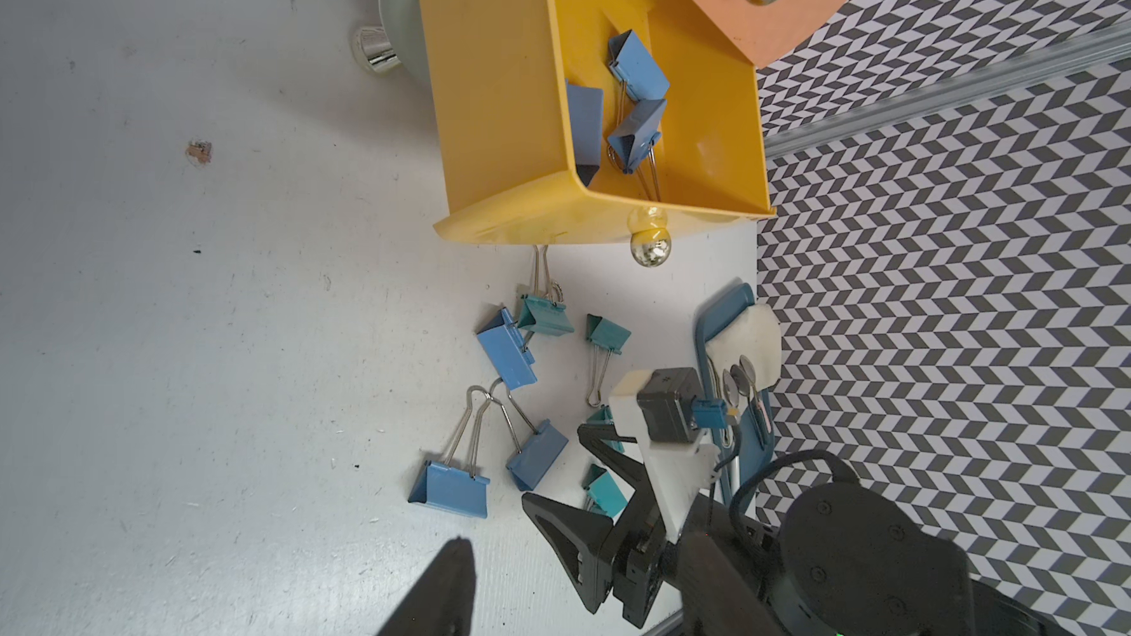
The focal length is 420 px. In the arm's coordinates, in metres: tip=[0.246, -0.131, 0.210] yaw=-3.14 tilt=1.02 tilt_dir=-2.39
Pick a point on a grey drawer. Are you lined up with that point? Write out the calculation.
Grey drawer: at (398, 22)
Where the gripper would land if lowered vertically: (270, 450)
Error right in the picture ~ 0.013 m
Error up in the picture ~ 0.191 m
Picture right, in the arm's axes = (cos(yaw), sin(yaw)) = (cos(-3.14), sin(-3.14)) = (-1.000, -0.002)
Picture up, in the arm's axes = (-sin(yaw), cos(yaw)) = (0.002, -1.000)
Move = error right * picture right + error up * picture up = 0.013 * (-1.000, -0.002) + 0.191 * (0.002, -1.000) = (-0.013, -0.191) m
New position = tip + move = (0.246, -0.131) + (-0.013, -0.191) = (0.233, -0.322) m
Length of the move = sqrt((-0.013)**2 + (-0.191)**2) = 0.191 m
Lined up (within 0.02 m)? 0.191 >= 0.02, so no
